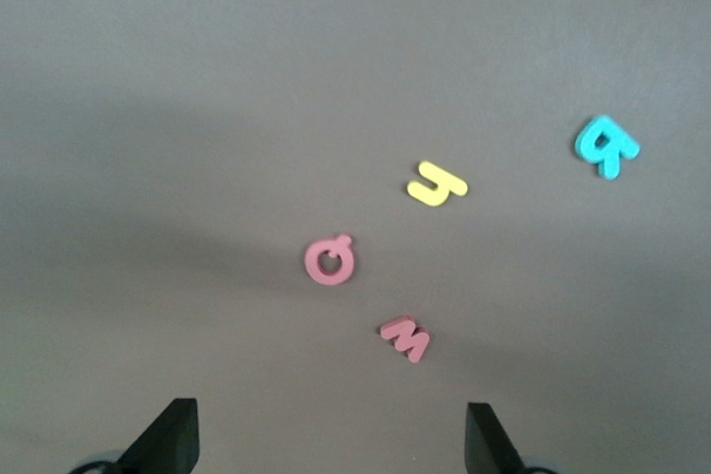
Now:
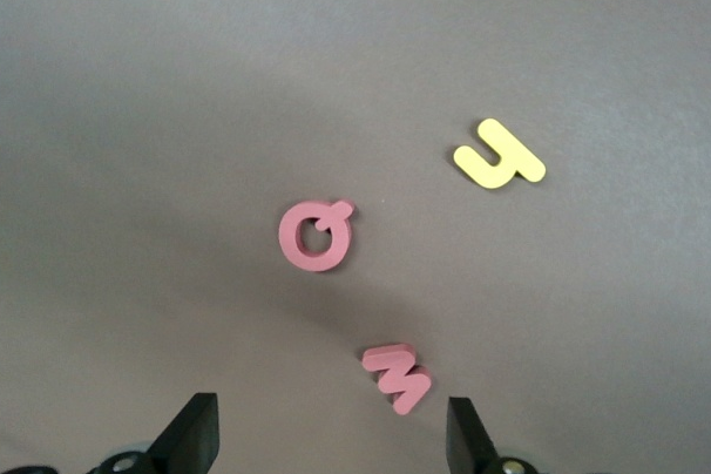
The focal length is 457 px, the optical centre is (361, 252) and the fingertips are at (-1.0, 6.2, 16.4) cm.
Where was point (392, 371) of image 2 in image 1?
[402, 335]
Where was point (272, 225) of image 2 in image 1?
[299, 261]
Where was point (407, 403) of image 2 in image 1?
[417, 354]
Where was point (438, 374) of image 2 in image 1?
[433, 330]
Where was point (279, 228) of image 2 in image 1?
[305, 262]
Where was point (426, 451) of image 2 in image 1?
[435, 385]
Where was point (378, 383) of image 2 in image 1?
[394, 345]
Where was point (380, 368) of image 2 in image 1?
[394, 336]
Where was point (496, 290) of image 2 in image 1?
[457, 267]
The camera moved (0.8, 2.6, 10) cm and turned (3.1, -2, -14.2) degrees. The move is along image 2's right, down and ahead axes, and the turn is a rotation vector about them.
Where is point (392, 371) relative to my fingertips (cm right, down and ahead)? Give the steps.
Match in image 1: (402, 335)
Lens distortion: small
Corrected for the turn = (402, 335) rotated by (-3.1, 2, 14.2) degrees = (394, 371)
Disparity in x = 394 − 392 = 2 px, too small to triangulate
Depth by eye ≈ 21.9 cm
Right of the camera = (x − centre x) × depth ÷ focal length = (392 − 361) × 21.9 ÷ 457 = 1.5 cm
Down from the camera = (y − centre y) × depth ÷ focal length = (371 − 252) × 21.9 ÷ 457 = 5.7 cm
From the fingertips = (right, down, depth) − fingertips = (1.5, 5.7, 21.9) − (-1.0, 6.2, 16.4) = (2.5, -0.5, 5.5) cm
Between the fingers? no
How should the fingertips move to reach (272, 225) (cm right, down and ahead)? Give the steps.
Match in image 1: (299, 261)
Lens distortion: small
Corrected for the turn = (299, 261) rotated by (-3.1, 2, 14.2) degrees = (312, 272)
Disparity in y = 272 − 225 = 47 px
Pixels from centre = 272 − 252 = 20 px
Depth = (focal length × move down − pixels from centre × move ahead) ÷ disparity = (457 × 2.6 − 20 × 10) ÷ 47 = (1188.2 − 200) ÷ 47 = 988.2 ÷ 47 = 21.0 cm
Right of the camera = (x − centre x) × depth ÷ focal length = (272 − 361) × 21.0 ÷ 457 = -4.1 cm
Down from the camera = (y − centre y) × depth ÷ focal length = (225 − 252) × 21.0 ÷ 457 = -1.2 cm
From the fingertips = (right, down, depth) − fingertips = (-4.1, -1.2, 21.0) − (-1.0, 6.2, 16.4) = (-3.1, -7.4, 4.6) cm
Between the fingers? no
